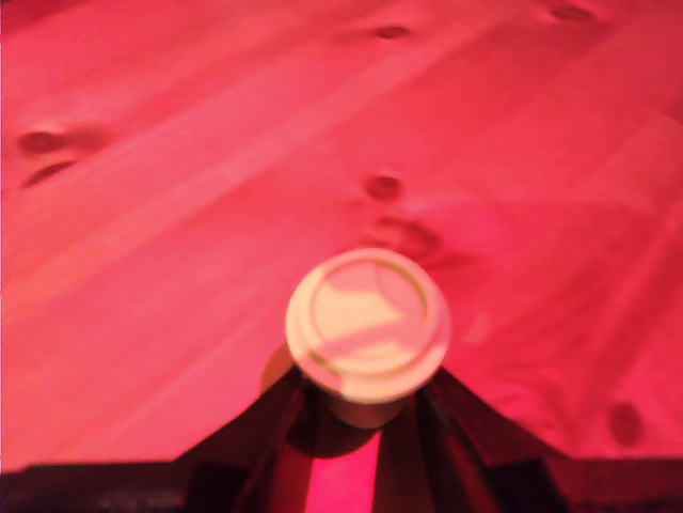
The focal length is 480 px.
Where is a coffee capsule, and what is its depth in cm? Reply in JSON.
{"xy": [368, 326], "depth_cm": 10.2}
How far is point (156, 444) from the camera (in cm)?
12.6
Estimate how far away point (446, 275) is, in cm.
16.4
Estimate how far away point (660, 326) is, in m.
0.159
